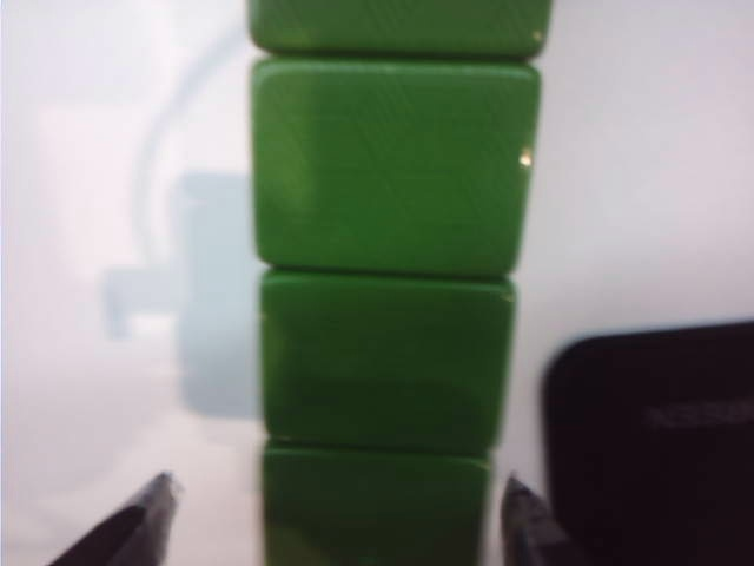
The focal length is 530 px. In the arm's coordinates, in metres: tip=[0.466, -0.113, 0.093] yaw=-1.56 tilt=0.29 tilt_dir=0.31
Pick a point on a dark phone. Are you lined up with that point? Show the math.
Dark phone: at (650, 412)
Going straight down, the gripper lands at: (339, 482)
Offset right in the image ≈ 0.072 m
Offset up in the image ≈ -0.001 m
Image right, in the arm's axes = (cos(yaw), sin(yaw)) = (cos(-1.56), sin(-1.56)) = (0.011, -1.000)
Image up, in the arm's axes = (-sin(yaw), cos(yaw)) = (1.000, 0.011)
Move = offset right × image right + offset up × image up = 0.072 × (0.011, -1.000) + (-0.001) × (1.000, 0.011) = (0.000, -0.072) m
New position = tip + move = (0.466, -0.113) + (0.000, -0.072) = (0.466, -0.185) m
Length of the move = √(0.000² + (-0.072)²) = 0.072 m
Lined up (within 0.02 m)? 0.072 ≥ 0.02, so no
